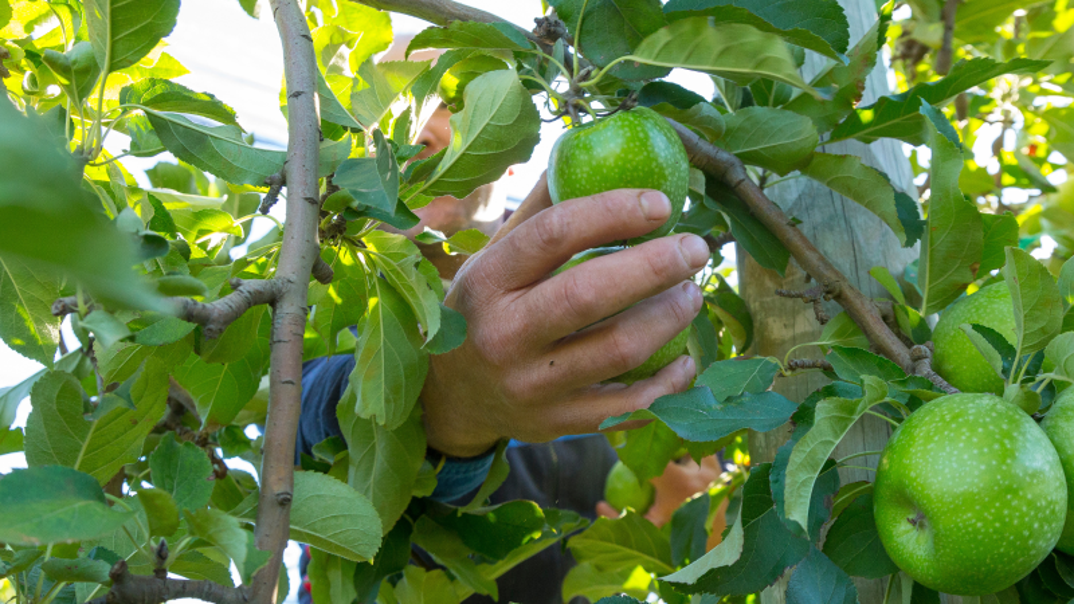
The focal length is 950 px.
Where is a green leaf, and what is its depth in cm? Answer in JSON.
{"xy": [948, 230], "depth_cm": 41.8}
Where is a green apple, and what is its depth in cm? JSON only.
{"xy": [969, 495], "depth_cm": 31.7}
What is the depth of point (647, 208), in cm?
37.6
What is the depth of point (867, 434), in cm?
49.4
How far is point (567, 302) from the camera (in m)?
0.394
